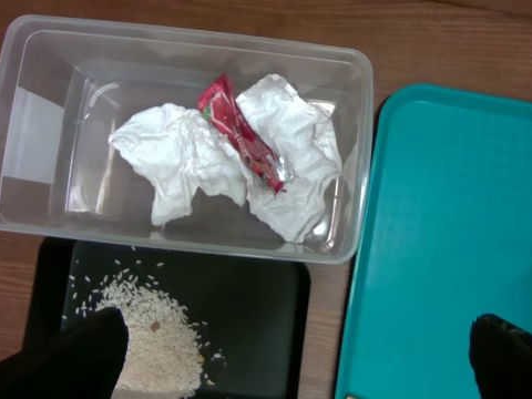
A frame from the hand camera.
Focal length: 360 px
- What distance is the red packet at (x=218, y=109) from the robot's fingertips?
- The gap is 30.7 cm.
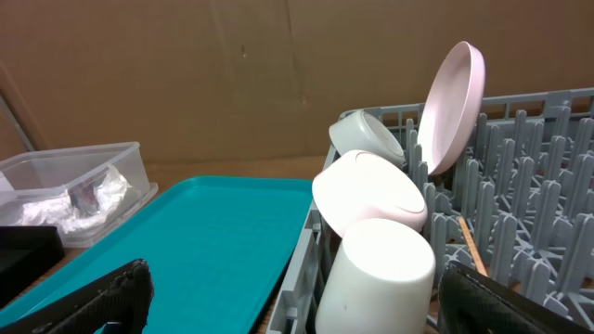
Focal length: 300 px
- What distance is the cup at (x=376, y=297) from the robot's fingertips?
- The gap is 9.2 cm.
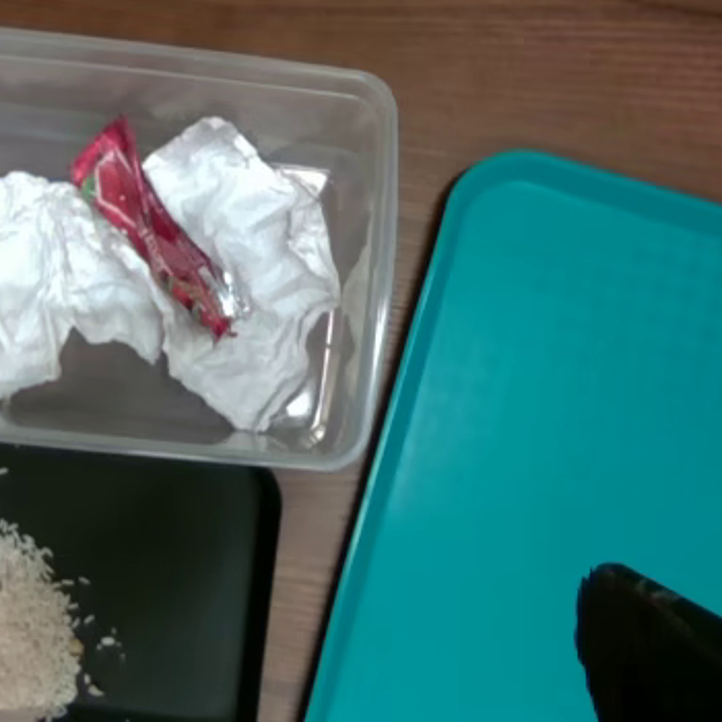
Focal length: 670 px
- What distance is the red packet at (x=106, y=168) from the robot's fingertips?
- The gap is 31.5 cm.
